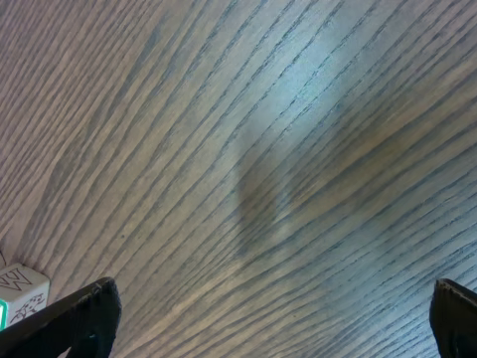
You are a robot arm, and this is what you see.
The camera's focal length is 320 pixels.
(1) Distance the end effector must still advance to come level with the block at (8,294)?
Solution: 8.6 cm from the fingertips.
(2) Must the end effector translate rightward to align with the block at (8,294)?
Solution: no
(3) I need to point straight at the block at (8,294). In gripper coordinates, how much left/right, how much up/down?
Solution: Move 17.5 cm to the left and 8.6 cm down.
